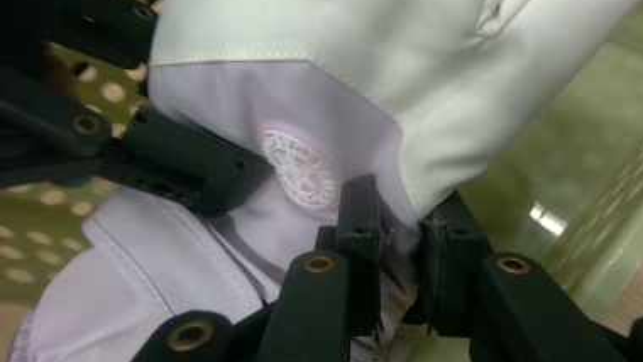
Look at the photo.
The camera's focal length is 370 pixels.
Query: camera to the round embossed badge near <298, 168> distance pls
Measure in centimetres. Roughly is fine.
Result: About 9 cm from the camera.
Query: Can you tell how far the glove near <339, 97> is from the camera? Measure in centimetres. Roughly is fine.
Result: Depth: 8 cm.
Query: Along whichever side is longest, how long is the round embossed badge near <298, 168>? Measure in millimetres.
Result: 22 mm.
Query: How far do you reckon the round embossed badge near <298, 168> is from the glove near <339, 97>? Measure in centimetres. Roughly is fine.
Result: My estimate is 2 cm.
